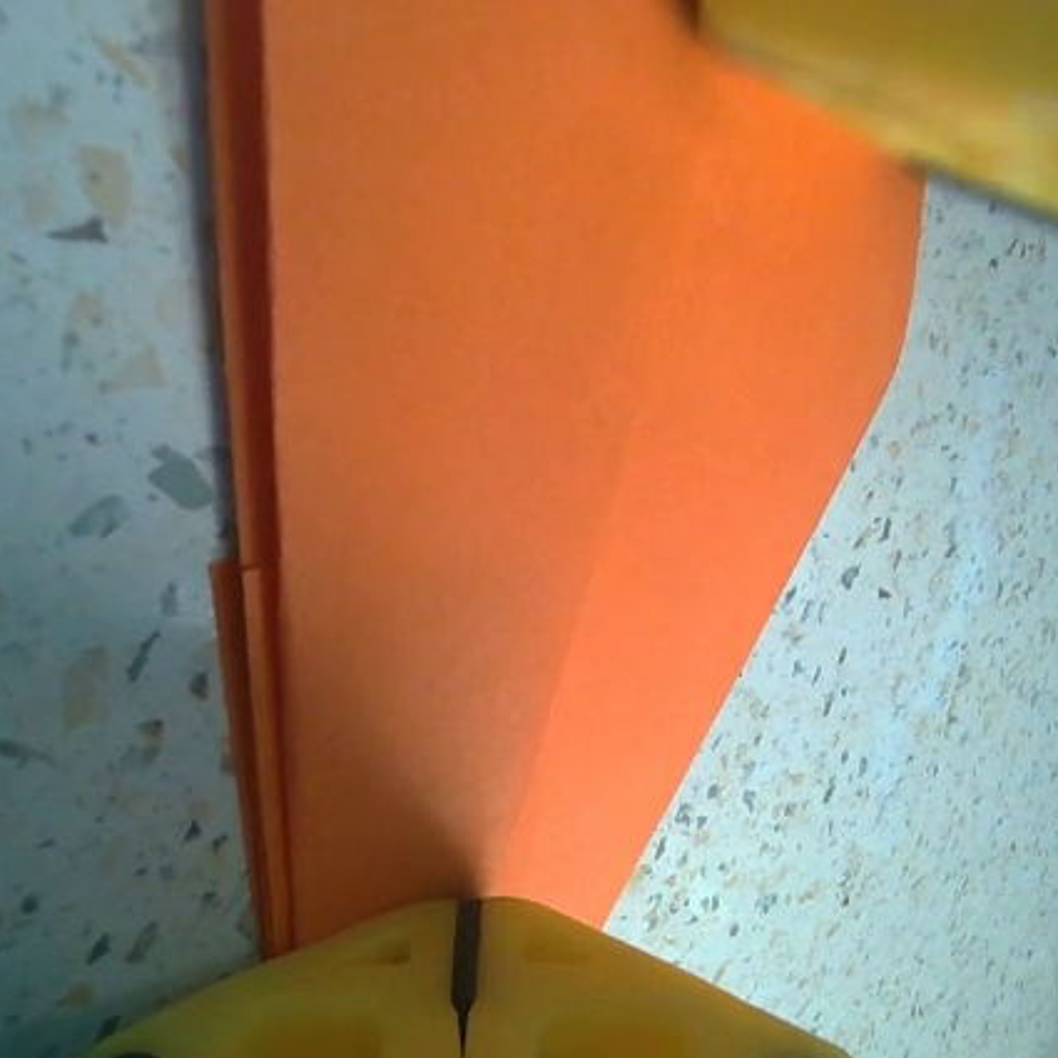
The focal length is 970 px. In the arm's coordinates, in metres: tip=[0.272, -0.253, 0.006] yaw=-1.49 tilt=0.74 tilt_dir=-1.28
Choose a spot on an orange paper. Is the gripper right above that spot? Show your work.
Orange paper: at (586, 285)
Spot straight below the gripper: (449, 941)
Gap right in the image ≈ 0.014 m
Gap up in the image ≈ 0.061 m
Image right, in the arm's axes = (cos(yaw), sin(yaw)) = (cos(-1.49), sin(-1.49)) = (0.081, -0.997)
Image up, in the arm's axes = (-sin(yaw), cos(yaw)) = (0.997, 0.081)
Move = gap right * image right + gap up * image up = 0.014 * (0.081, -0.997) + 0.061 * (0.997, 0.081) = (0.062, -0.009) m
New position = tip + move = (0.272, -0.253) + (0.062, -0.009) = (0.334, -0.262) m
Length of the move = sqrt(0.062^2 + (-0.009)^2) = 0.063 m
Lined up (within 0.02 m)? 0.063 >= 0.02, so no
